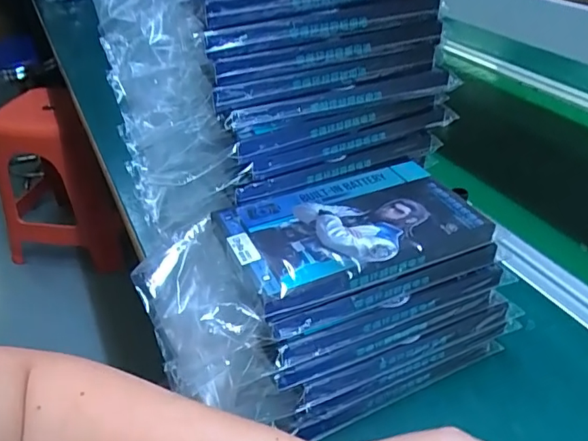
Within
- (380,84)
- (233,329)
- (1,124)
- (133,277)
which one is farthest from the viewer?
(1,124)

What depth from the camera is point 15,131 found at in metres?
1.402

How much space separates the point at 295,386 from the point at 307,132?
169 mm

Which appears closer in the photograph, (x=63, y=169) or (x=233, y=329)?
(x=233, y=329)

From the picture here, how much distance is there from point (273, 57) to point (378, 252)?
0.459 ft

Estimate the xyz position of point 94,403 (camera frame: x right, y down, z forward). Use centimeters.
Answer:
(-10.8, 9.9, 27.3)

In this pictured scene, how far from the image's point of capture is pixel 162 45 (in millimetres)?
324

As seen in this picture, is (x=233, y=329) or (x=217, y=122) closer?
(x=233, y=329)

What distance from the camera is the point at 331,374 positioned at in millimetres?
325

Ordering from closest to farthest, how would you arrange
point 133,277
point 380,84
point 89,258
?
1. point 133,277
2. point 380,84
3. point 89,258

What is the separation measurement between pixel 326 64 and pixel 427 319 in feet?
0.603

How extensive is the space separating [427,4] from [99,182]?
1223mm

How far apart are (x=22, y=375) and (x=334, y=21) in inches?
11.18

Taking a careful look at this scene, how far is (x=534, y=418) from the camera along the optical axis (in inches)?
14.01

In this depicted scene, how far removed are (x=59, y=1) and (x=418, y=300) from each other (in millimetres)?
1512

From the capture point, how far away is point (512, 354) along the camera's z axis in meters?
0.392

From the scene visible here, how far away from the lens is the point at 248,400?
322 millimetres

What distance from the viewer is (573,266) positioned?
504 millimetres

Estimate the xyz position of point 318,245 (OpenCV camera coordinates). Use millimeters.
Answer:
(16, 16, 322)

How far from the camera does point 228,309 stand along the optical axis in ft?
1.005

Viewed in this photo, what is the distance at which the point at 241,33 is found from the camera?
0.314 m

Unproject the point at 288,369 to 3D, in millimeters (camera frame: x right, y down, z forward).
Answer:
(-3, 89, 308)

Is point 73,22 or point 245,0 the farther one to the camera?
point 73,22
